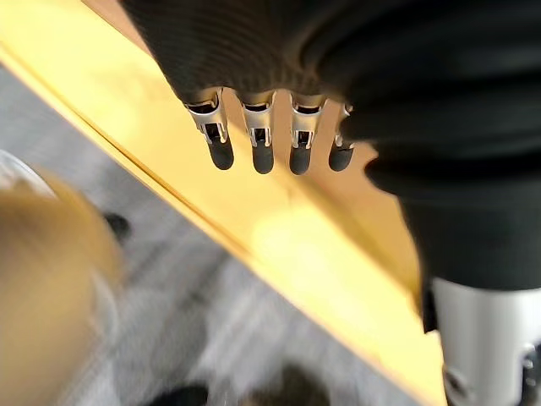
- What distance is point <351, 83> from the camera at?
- Approx. 5.8 centimetres
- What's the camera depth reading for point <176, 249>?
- Approx. 51.4 centimetres
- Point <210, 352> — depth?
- Approx. 52.1 centimetres
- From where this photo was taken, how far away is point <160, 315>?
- Approx. 49.2 centimetres
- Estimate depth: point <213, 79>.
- Approx. 8.0 centimetres
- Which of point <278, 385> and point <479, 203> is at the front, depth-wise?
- Point <479, 203>
